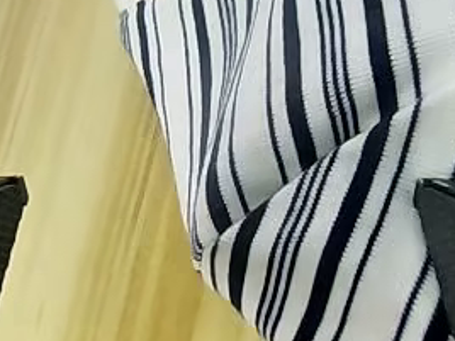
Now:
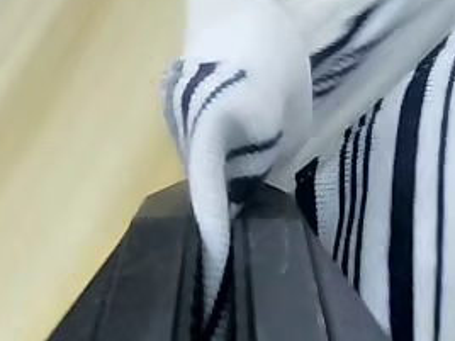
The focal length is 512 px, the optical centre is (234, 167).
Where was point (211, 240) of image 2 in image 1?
moved
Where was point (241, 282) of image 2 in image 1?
on the gripper
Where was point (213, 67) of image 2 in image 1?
moved
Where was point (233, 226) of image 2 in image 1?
moved
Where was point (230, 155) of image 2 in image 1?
moved
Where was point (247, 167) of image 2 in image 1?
moved
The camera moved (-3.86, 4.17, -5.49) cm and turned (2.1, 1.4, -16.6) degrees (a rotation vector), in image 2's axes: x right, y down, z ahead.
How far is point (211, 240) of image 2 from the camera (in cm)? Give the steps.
In image 1: it moved, so can't triangulate
Estimated depth ~ 6.8 cm
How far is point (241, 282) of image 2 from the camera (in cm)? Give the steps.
In image 1: it moves with the camera, so can't triangulate
Estimated depth ~ 6.2 cm
